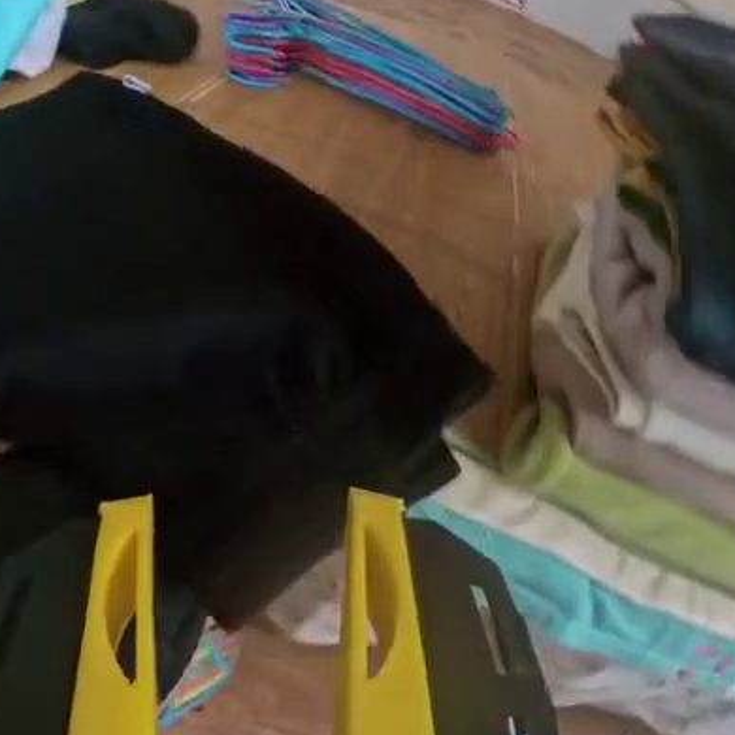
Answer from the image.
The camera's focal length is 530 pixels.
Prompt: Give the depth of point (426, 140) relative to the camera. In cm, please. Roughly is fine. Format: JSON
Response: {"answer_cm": 71}

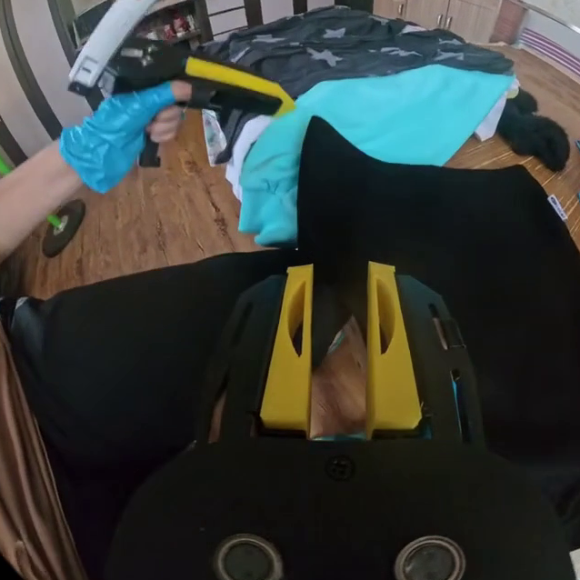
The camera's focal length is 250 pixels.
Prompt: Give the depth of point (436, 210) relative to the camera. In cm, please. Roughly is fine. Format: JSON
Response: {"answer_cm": 28}

